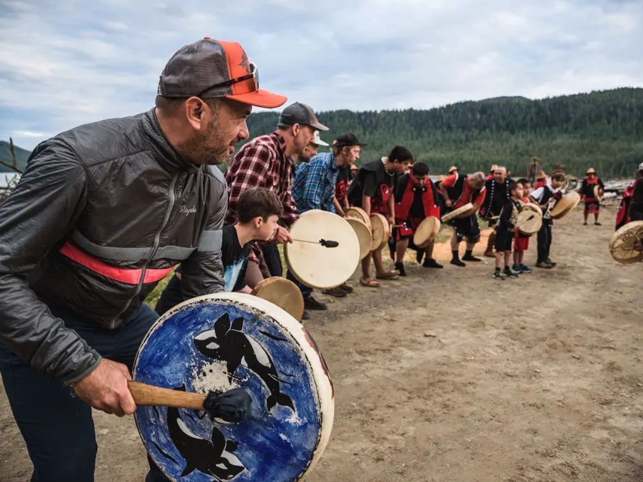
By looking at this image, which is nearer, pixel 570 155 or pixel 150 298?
pixel 150 298

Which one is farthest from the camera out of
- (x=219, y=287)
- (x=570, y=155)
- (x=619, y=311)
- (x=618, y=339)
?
(x=570, y=155)

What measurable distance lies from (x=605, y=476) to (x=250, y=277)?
3.00 meters

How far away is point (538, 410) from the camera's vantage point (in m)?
3.59

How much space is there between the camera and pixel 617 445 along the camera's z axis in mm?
3113

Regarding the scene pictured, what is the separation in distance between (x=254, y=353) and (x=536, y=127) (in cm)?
7117

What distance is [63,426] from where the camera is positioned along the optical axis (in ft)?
5.50

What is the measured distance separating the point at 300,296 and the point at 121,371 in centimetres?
272

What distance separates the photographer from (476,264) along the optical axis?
375 inches

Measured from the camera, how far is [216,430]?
72.4 inches

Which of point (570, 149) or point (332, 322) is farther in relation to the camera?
point (570, 149)

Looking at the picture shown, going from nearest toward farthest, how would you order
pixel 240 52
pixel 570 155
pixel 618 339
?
1. pixel 240 52
2. pixel 618 339
3. pixel 570 155

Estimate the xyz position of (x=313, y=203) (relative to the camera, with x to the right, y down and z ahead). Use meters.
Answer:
(-0.10, -0.49, 6.05)

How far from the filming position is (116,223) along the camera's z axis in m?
1.59

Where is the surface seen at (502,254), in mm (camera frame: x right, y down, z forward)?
(3472, 250, 8811)

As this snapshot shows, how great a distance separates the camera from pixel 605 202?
76.0ft

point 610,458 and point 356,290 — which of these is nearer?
point 610,458

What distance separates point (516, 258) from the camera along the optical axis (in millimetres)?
8849

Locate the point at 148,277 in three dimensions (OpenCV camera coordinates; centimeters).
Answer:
(-66, 14, 178)

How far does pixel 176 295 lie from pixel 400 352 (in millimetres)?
2703

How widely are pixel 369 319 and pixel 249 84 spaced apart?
4608 mm

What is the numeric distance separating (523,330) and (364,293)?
2415 mm

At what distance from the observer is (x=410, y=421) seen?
3463mm
